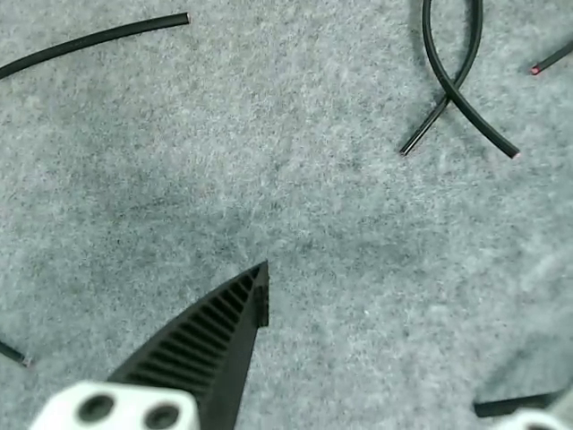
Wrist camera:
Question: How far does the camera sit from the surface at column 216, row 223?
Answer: 18.7 centimetres

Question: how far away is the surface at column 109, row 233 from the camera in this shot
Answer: 20.0 centimetres

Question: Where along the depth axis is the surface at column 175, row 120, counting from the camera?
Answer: 19.8 centimetres

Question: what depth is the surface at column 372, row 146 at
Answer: 17.4 centimetres

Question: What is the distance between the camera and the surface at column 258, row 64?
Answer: 19.2 centimetres

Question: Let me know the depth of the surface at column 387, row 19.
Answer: 18.0 centimetres

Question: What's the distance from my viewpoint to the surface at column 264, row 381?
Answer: 17.0 centimetres

